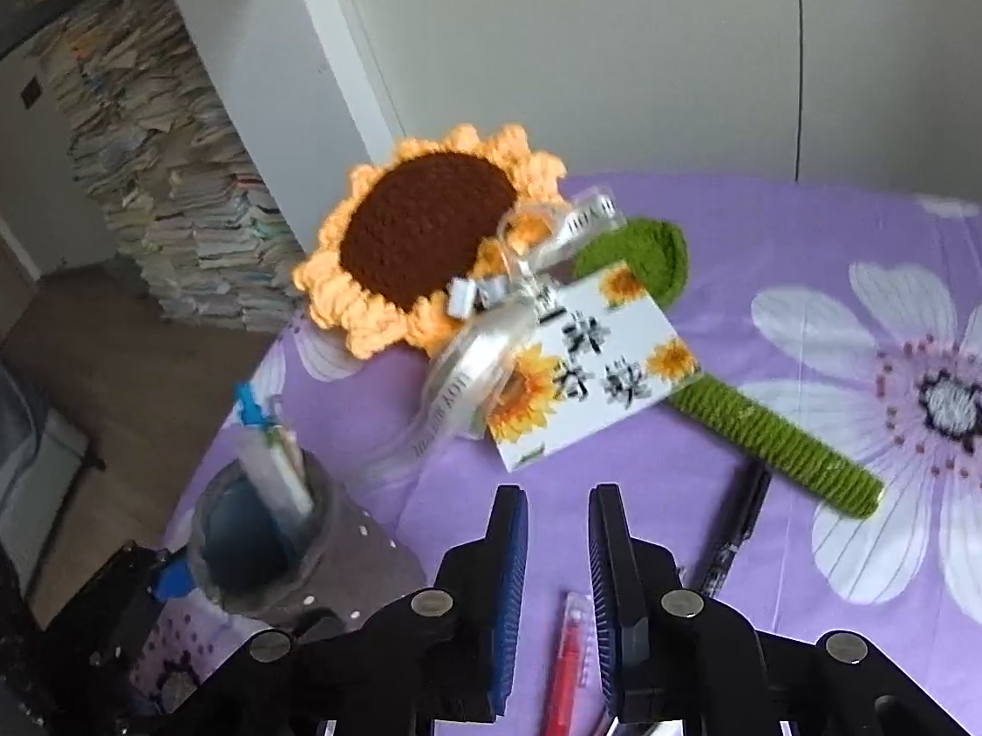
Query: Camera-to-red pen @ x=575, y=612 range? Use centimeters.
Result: 21.8 cm
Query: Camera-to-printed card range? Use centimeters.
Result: 27.7 cm
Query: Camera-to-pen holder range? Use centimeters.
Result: 16.6 cm
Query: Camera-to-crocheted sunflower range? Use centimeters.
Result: 32.1 cm
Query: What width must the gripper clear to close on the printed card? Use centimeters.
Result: 9.5 cm
